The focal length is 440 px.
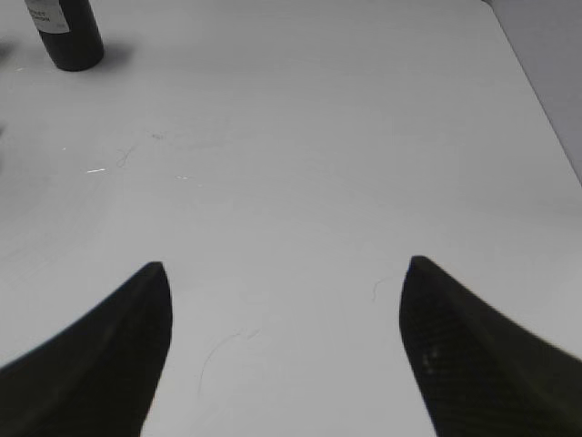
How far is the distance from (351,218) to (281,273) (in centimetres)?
8.0

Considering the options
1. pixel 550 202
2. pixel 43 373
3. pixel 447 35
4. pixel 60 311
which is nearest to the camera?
pixel 43 373

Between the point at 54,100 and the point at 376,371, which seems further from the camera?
the point at 54,100

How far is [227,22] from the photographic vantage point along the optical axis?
0.56 meters

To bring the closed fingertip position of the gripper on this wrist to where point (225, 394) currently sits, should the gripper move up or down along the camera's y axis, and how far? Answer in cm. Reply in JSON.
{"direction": "down", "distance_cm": 10.3}

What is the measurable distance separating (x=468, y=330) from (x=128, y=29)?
569 millimetres

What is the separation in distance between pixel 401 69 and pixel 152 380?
47.7 cm

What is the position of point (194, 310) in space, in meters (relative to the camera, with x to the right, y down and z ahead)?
(-0.074, 0.081, 0.334)

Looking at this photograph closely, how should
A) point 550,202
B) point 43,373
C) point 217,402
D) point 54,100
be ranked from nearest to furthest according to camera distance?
point 43,373 < point 217,402 < point 550,202 < point 54,100

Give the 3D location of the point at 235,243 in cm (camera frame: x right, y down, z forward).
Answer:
(-4.8, 3.4, 37.0)

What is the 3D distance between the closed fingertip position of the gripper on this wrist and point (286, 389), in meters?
0.21

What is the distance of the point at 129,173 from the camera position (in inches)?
16.23

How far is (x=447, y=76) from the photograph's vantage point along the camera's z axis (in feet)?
1.66

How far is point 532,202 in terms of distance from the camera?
0.40 metres

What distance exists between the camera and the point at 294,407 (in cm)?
29.6

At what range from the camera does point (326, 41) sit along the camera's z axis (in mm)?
543

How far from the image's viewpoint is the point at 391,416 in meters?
0.29

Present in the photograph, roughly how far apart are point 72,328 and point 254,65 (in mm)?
463

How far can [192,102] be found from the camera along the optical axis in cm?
47.2

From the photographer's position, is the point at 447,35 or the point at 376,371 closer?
the point at 376,371

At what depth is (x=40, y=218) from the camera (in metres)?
0.38

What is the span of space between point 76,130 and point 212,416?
12.00 inches

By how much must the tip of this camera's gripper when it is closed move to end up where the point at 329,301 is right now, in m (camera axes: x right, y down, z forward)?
(0.029, 0.051, 0.219)

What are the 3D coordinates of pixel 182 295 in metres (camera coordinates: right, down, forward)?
(-0.085, 0.071, 0.342)

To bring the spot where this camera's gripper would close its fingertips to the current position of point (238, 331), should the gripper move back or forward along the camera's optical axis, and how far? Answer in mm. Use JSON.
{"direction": "forward", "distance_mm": 204}

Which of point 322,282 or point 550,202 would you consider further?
point 550,202

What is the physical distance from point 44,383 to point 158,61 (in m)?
0.49
